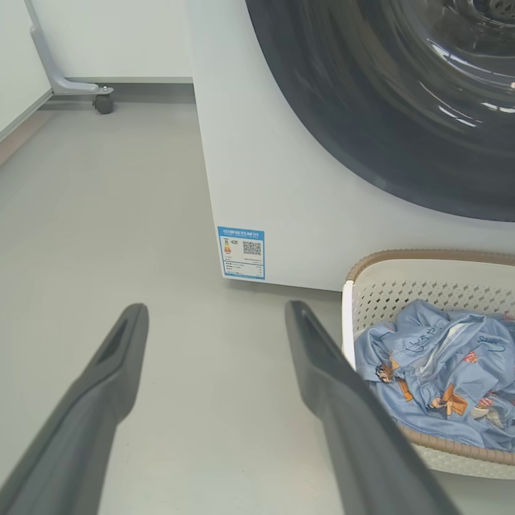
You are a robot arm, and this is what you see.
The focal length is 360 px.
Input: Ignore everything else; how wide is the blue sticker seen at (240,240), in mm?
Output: 58
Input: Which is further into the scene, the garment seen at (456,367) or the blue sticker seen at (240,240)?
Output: blue sticker
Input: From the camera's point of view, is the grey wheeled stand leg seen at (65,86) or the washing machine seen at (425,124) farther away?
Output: grey wheeled stand leg
